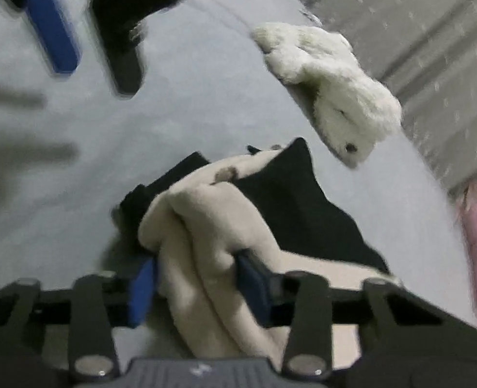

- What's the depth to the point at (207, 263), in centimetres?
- about 13.0 cm
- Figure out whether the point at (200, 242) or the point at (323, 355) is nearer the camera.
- the point at (323, 355)
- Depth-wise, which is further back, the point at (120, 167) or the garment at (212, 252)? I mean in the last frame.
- the point at (120, 167)
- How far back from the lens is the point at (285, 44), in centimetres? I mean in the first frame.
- about 48.5 cm
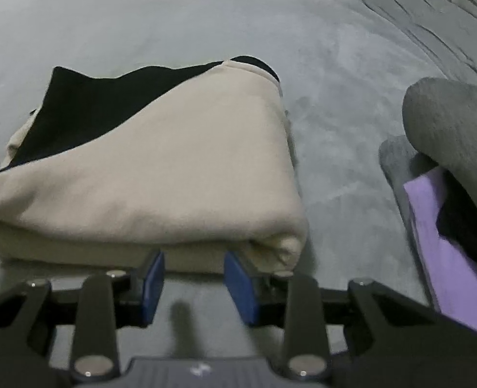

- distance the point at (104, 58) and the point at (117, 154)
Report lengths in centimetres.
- about 24.8 cm
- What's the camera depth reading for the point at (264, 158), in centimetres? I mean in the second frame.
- about 20.2 cm
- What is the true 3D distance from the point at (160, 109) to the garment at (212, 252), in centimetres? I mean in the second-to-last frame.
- about 14.7 cm
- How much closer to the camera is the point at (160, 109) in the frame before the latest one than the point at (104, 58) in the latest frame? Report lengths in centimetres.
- 14.2 cm
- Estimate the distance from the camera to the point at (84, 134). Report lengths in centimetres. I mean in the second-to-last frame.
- about 17.9 cm
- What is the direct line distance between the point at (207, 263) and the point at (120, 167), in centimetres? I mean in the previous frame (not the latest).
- about 8.7 cm
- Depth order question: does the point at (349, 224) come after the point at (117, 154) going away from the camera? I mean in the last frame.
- yes
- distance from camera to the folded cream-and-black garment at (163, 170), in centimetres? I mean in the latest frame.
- about 19.2 cm
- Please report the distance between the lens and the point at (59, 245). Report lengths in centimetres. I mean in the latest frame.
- about 18.0 cm
